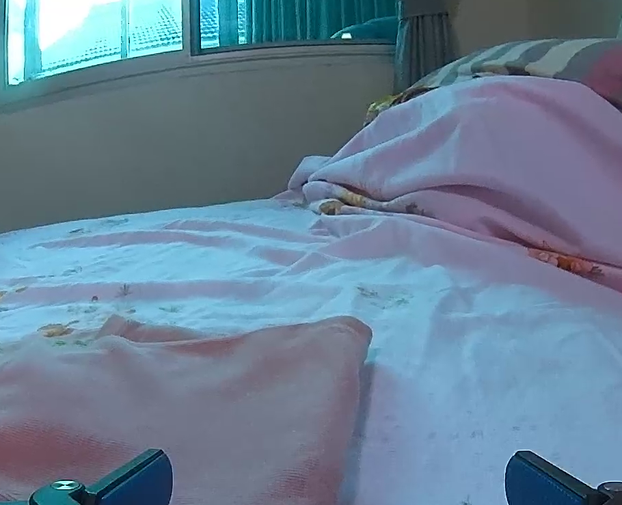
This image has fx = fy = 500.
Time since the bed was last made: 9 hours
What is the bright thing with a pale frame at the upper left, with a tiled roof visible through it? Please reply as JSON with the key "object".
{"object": "window"}
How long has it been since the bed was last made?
9 hours
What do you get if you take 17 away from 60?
43
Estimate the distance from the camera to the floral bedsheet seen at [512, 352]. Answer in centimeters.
30.3 cm
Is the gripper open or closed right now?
The gripper is open, with its two fingers well apart.
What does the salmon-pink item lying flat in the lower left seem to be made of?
Soft fabric
